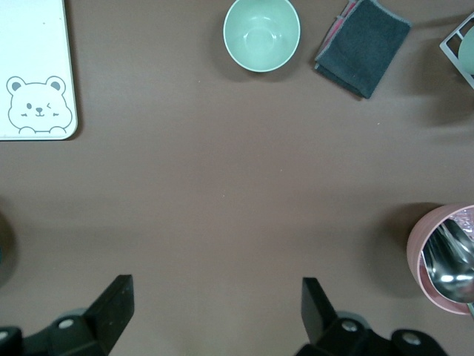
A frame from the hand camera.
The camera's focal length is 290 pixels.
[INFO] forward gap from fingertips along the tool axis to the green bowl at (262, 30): 34.4 centimetres
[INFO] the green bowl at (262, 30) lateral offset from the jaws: 5.4 centimetres to the right
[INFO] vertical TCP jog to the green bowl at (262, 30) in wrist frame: 27.0 centimetres up
